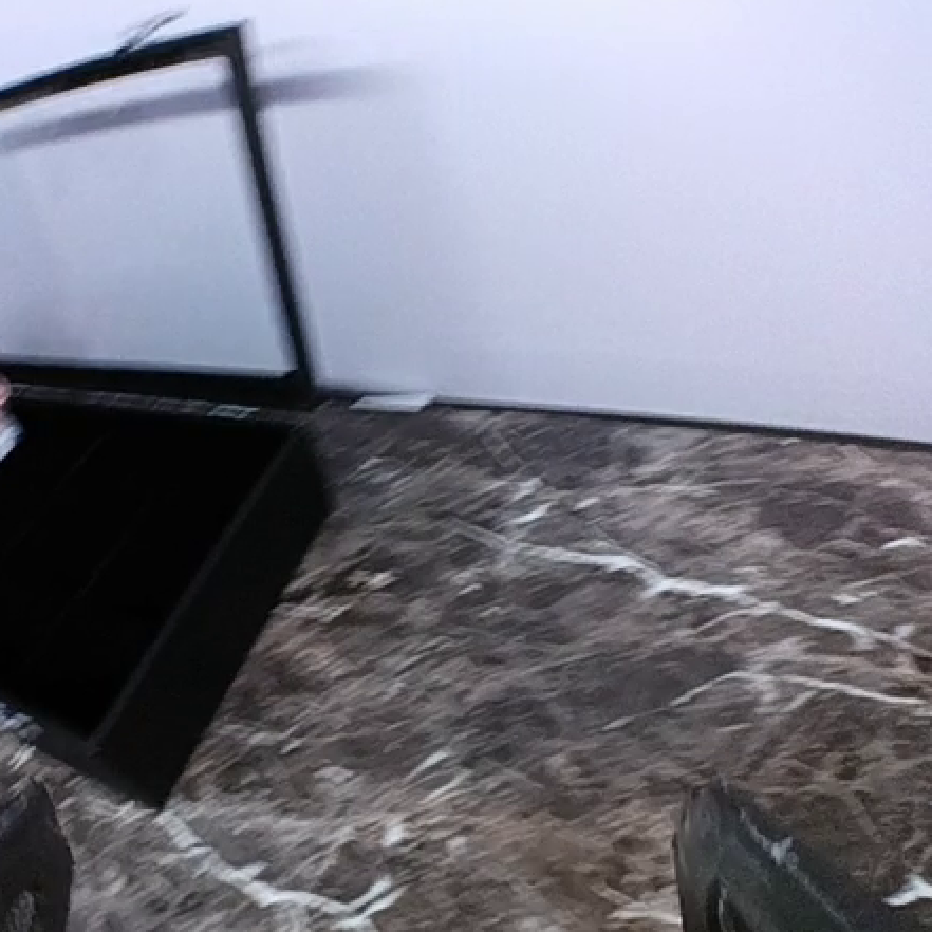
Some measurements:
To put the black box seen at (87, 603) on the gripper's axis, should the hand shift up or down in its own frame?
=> down
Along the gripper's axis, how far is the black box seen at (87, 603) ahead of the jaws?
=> 26.6 cm
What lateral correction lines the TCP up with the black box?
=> left 16.9 cm
